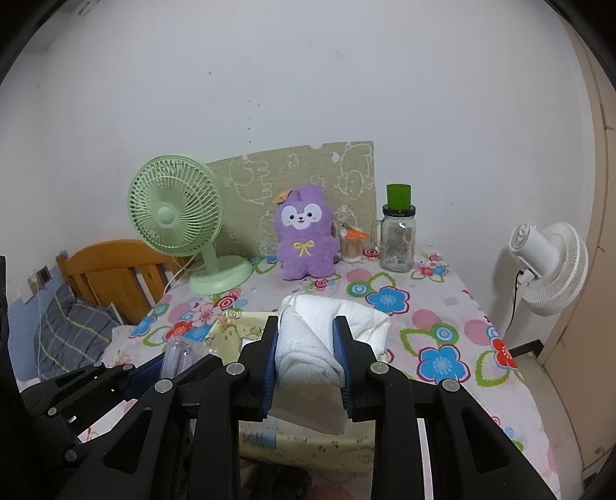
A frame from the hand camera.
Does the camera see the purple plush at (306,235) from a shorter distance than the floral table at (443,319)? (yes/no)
No
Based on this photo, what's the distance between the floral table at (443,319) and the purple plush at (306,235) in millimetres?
319 mm
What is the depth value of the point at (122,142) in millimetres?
514 mm
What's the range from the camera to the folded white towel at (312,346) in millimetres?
90 mm
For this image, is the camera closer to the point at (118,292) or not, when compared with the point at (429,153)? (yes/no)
No
